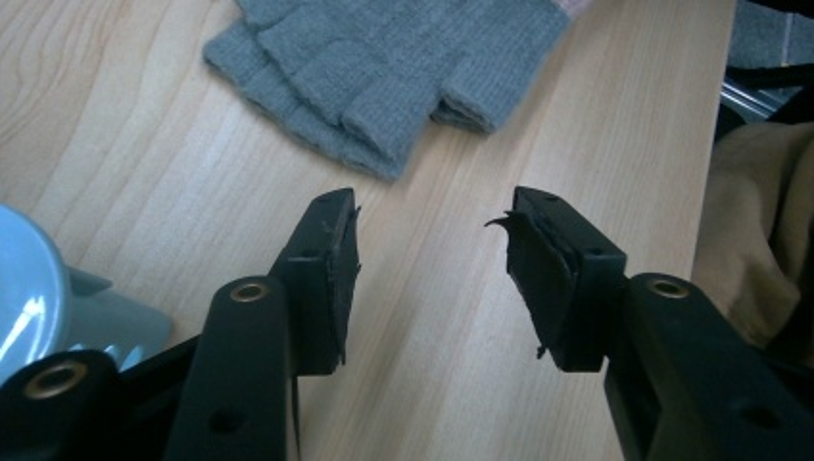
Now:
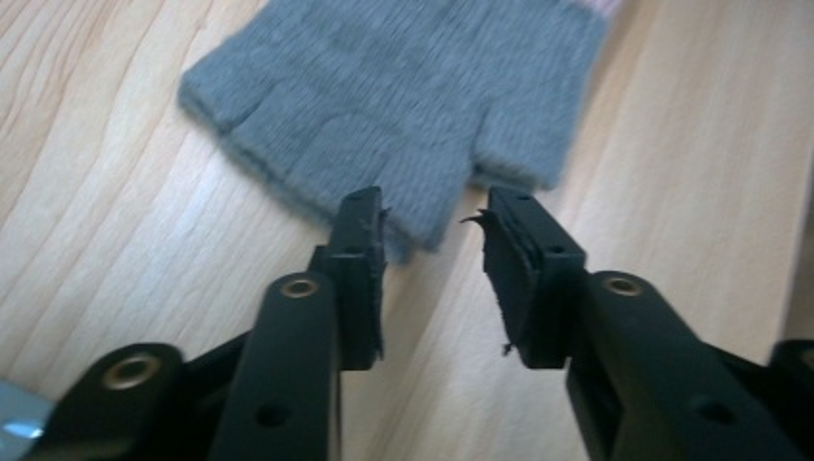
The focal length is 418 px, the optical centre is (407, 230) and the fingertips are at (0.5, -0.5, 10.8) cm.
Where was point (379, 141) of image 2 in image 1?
[368, 66]
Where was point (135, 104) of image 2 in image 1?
[164, 62]
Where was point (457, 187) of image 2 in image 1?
[422, 113]
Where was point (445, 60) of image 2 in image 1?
[435, 15]
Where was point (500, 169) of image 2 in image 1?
[458, 106]
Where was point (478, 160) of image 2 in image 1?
[443, 94]
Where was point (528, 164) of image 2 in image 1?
[481, 104]
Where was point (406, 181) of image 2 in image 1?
[381, 101]
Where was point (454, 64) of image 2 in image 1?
[440, 19]
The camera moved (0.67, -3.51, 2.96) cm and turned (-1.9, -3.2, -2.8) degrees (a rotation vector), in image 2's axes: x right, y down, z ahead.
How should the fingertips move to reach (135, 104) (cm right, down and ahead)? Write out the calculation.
Same point in image 1: (164, 62)
Lens distortion: small
Corrected for the turn = (164, 62) rotated by (1.9, 3.2, 2.8) degrees = (200, 40)
Shift in x = 200 − 135 = 65 px
Pixels from centre = 200 − 407 = -207 px
Depth = (focal length × move right − pixels from centre × move ahead) / shift = (418 × 0.67 − (-207) × 2.96) / 65 = (280.06 − (-612.72)) / 65 = 892.78 / 65 = 13.7 cm
Right of the camera = (x − centre x) × depth / focal length = (135 − 407) × 13.7 / 418 = -8.9 cm
Down from the camera = (y − centre y) × depth / focal length = (104 − 230) × 13.7 / 418 = -4.1 cm
From the fingertips = (right, down, depth) − fingertips = (-8.9, -4.1, 13.7) − (0.5, -0.5, 10.8) = (-9.4, -3.6, 2.9) cm
Between the fingers? no
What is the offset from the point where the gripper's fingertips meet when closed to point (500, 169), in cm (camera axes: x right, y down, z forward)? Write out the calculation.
Same point in image 1: (458, 106)
Lens distortion: small
Corrected for the turn = (458, 106) rotated by (1.9, 3.2, 2.8) degrees = (489, 93)
Shift in y = 93 − 169 = -76 px
Pixels from centre = 93 − 230 = -137 px
Depth = (focal length × move down − pixels from centre × move ahead) / shift = (418 × (-3.51) − (-137) × 2.96) / (-76) = (-1467.18 − (-405.52)) / (-76) = -1061.66 / (-76) = 14.0 cm
Right of the camera = (x − centre x) × depth / focal length = (500 − 407) × 14.0 / 418 = 3.1 cm
Down from the camera = (y − centre y) × depth / focal length = (169 − 230) × 14.0 / 418 = -2.0 cm
From the fingertips = (right, down, depth) − fingertips = (3.1, -2.0, 14.0) − (0.5, -0.5, 10.8) = (2.6, -1.5, 3.2) cm
Between the fingers? no
